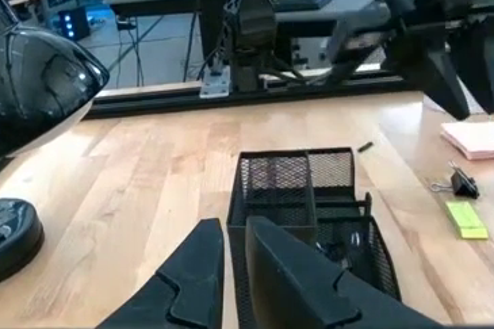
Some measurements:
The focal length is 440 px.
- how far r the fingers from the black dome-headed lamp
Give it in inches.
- 10.9 inches
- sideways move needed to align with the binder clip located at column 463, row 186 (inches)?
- Right by 10.2 inches
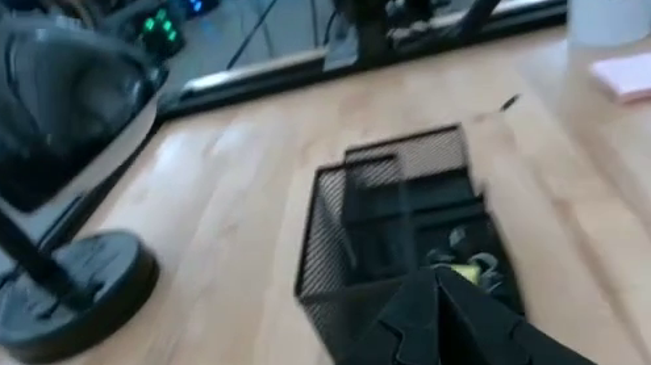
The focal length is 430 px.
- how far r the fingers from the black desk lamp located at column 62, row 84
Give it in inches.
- 10.1 inches
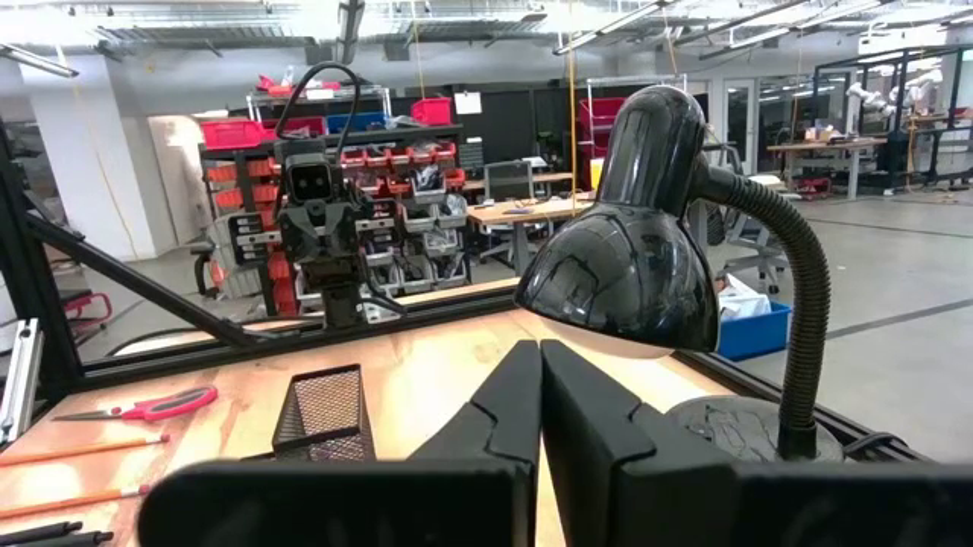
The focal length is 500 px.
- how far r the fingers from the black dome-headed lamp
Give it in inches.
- 6.2 inches
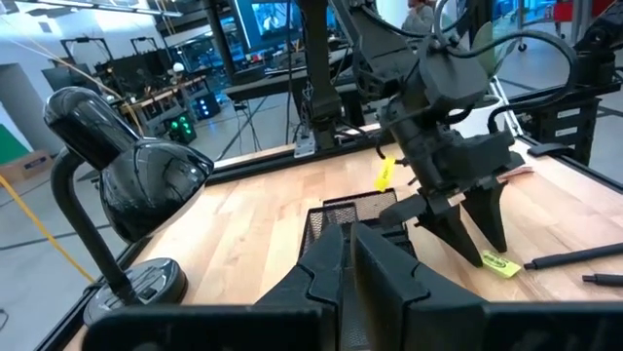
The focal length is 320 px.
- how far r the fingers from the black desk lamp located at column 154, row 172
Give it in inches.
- 11.3 inches
